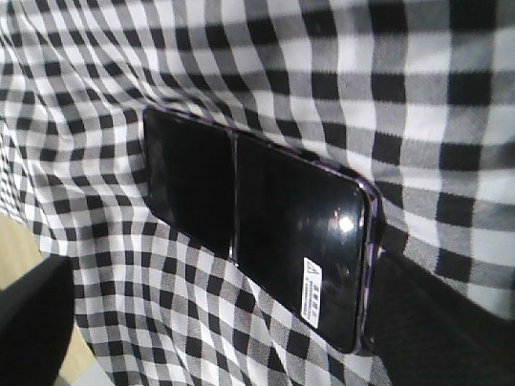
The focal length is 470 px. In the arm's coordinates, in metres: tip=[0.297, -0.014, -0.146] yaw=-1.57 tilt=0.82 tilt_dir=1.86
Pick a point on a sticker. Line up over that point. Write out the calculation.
Sticker: pixel (311, 286)
Where the gripper would land: (381, 179)
Error right in the picture ≈ -0.017 m
Error up in the picture ≈ -0.063 m
Picture right, in the arm's axes = (cos(yaw), sin(yaw)) = (cos(-1.57), sin(-1.57)) = (0.001, -1.000)
Picture up, in the arm's axes = (-sin(yaw), cos(yaw)) = (1.000, 0.001)
Move = error right × picture right + error up × picture up = -0.017 × (0.001, -1.000) + (-0.063) × (1.000, 0.001) = (-0.063, 0.017) m
Target = tip + move = (0.297, -0.014) + (-0.063, 0.017) = (0.234, 0.003) m
Distance to move = √((-0.063)² + 0.017²) = 0.065 m
Lined up before the move (within 0.02 m)? 0.065 ≥ 0.02, so no
